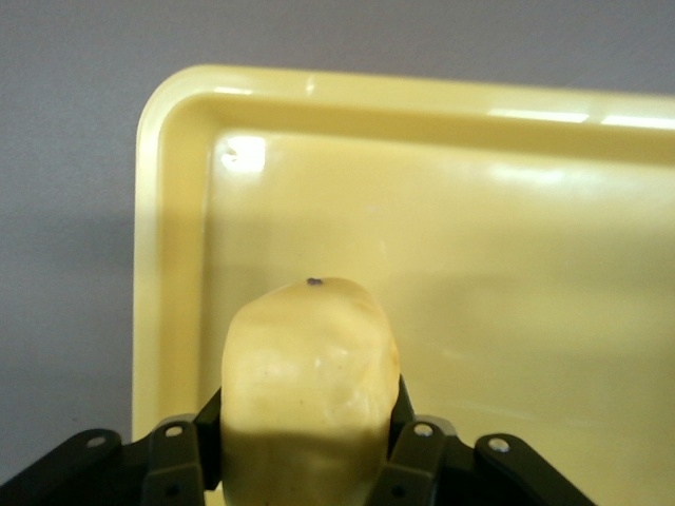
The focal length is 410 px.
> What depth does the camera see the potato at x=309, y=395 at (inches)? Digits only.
4.6
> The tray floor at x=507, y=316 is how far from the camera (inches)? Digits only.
9.0
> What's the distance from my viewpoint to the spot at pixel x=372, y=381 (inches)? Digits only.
4.8
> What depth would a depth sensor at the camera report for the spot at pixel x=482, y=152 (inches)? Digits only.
8.6
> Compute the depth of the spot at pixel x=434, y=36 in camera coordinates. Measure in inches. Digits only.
8.2
